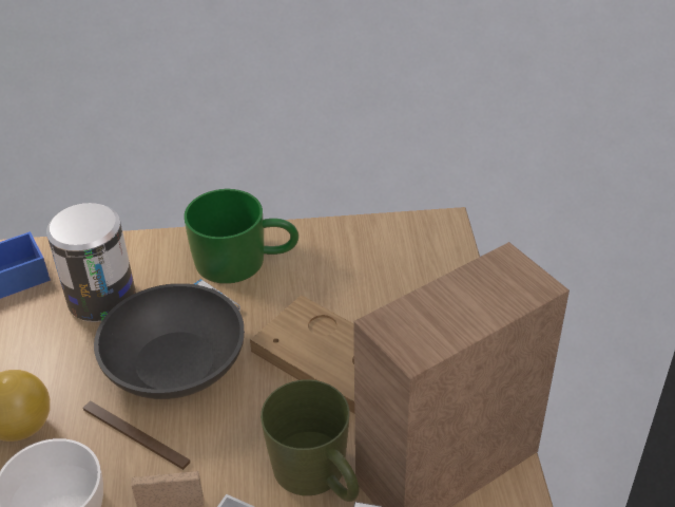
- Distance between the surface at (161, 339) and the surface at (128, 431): 0.119m
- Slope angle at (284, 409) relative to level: 86 deg
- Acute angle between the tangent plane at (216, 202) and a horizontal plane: 89 deg
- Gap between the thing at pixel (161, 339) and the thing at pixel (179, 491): 0.092m
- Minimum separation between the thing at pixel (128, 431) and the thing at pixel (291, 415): 0.076m
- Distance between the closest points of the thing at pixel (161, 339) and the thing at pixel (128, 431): 0.027m
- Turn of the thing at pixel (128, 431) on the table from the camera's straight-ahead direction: 55 deg
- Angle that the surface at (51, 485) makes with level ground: 0 deg
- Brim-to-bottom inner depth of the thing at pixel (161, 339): 0.038m
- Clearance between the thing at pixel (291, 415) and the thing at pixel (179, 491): 0.062m
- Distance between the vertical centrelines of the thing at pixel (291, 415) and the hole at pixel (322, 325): 0.162m
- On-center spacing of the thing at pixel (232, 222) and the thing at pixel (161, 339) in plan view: 0.162m
